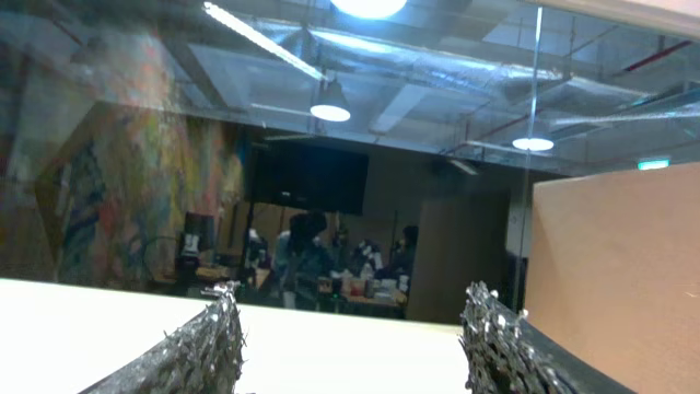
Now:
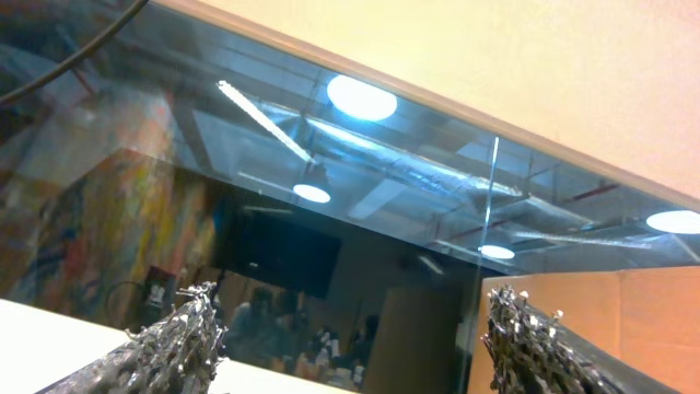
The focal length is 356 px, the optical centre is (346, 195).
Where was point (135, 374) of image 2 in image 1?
on the gripper
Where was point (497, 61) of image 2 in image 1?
out of view
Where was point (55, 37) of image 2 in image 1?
out of view
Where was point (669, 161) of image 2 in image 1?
out of view
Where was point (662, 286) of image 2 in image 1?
out of view
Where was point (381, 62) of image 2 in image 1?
out of view
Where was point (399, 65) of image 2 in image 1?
out of view
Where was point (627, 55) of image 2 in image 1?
out of view
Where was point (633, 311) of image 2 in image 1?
out of view
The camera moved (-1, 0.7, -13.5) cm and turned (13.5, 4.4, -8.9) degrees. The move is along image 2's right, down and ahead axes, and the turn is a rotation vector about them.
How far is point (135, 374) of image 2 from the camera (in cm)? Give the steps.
In image 1: it moves with the camera, so can't triangulate
Estimated depth: about 6.2 cm
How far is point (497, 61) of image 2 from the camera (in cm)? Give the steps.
In image 1: out of view, so can't triangulate
Estimated depth: about 126.6 cm
